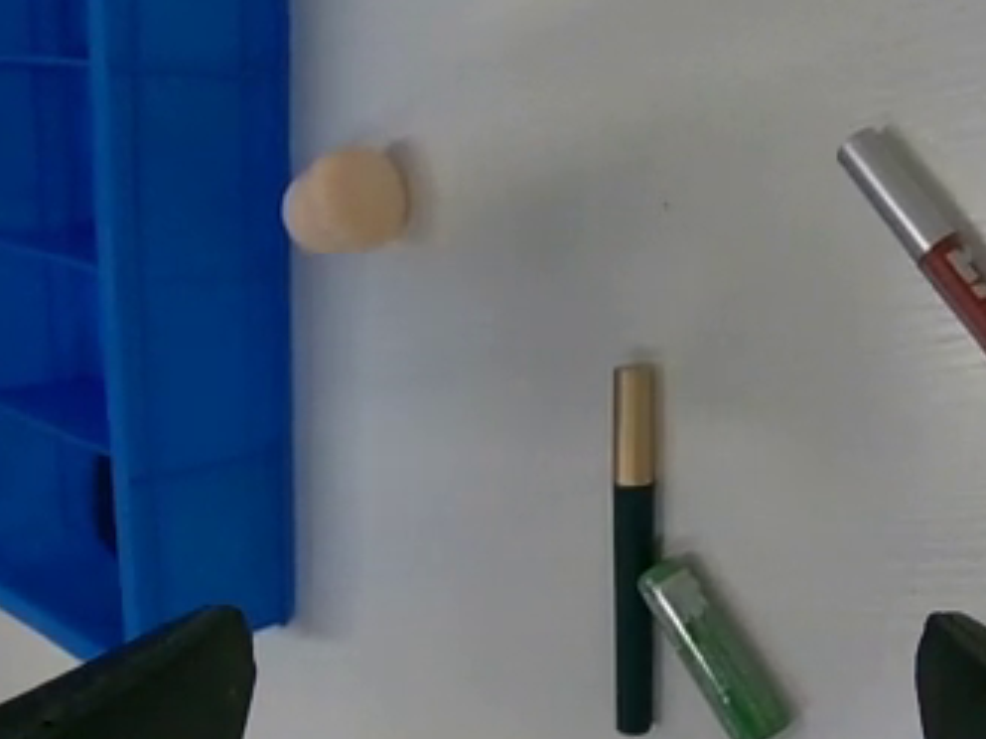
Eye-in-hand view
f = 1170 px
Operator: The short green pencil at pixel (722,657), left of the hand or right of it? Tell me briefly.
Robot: Pretty sure it's right.
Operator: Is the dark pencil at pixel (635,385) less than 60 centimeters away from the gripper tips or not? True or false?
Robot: true
